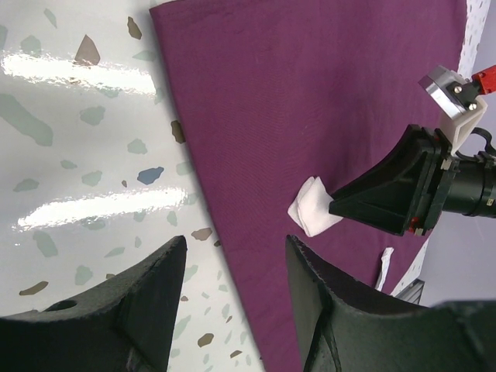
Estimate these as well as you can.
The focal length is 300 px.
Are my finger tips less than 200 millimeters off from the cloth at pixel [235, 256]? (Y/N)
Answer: Y
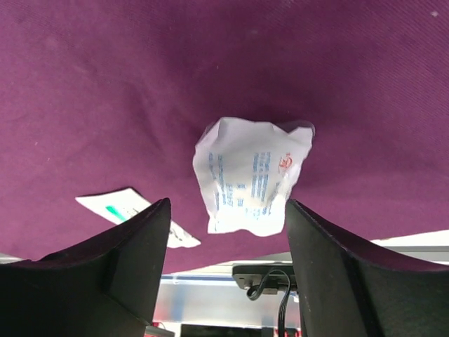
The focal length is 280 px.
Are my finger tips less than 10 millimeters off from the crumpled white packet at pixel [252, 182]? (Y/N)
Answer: N
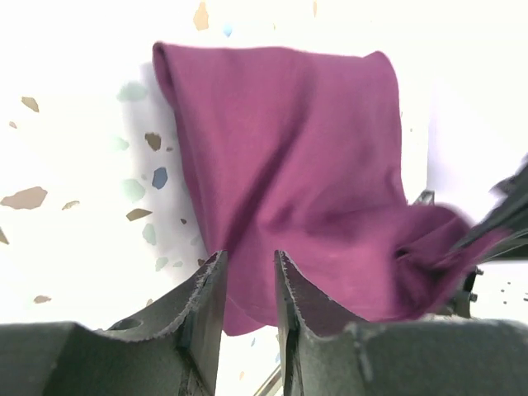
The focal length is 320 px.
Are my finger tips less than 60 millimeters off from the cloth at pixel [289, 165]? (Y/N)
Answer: N
